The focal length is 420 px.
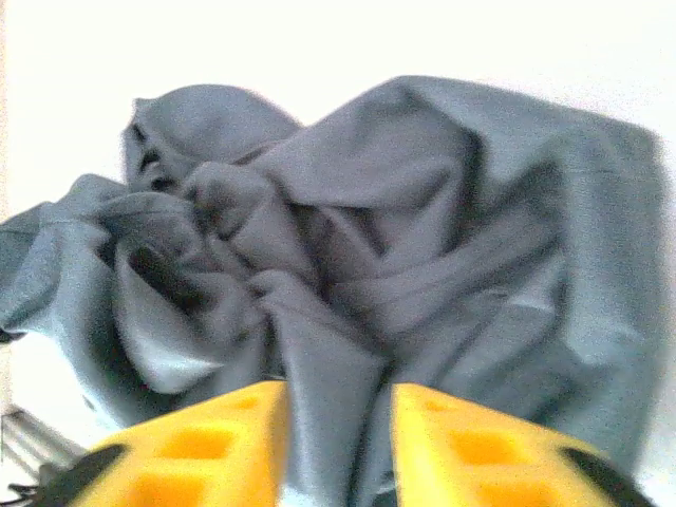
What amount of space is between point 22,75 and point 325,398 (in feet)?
2.171

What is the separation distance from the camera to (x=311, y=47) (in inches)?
9.08

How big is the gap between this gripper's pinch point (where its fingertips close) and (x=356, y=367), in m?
0.074

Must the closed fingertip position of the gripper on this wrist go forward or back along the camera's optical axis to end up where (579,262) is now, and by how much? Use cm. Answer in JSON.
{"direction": "forward", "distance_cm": 2.5}

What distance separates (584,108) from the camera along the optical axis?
0.148 m

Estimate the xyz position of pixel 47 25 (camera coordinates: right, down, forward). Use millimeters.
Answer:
(-353, -278, 502)

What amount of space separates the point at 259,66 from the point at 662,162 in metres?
0.216

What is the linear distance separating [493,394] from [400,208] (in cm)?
8.1

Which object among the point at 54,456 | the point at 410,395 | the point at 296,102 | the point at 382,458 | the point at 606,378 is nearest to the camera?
the point at 410,395

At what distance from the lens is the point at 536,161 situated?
12.4 cm

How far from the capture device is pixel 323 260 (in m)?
0.207

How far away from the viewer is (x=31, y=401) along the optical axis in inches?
21.80

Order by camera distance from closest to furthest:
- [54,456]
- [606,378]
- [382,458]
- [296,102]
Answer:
[606,378], [382,458], [296,102], [54,456]

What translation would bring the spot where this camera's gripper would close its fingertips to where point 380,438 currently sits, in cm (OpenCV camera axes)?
(1.7, 4.3, 7.7)

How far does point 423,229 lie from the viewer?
0.530 ft

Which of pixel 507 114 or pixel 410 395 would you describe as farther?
pixel 507 114

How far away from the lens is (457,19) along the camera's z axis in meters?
0.177

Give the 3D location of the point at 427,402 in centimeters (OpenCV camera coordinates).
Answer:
(1.8, 2.9, 8.0)

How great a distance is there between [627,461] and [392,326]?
0.091 m

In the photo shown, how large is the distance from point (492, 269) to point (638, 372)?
53 millimetres

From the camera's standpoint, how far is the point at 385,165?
0.169 metres

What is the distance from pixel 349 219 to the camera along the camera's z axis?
19.3cm

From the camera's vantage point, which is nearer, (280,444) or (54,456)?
(280,444)

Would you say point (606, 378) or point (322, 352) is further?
point (322, 352)

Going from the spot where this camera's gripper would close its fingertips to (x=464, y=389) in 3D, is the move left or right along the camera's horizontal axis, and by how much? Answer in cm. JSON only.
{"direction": "right", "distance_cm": 4.8}

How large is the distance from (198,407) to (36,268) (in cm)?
21.1

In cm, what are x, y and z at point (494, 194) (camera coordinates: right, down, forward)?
(5.5, -2.0, 14.3)
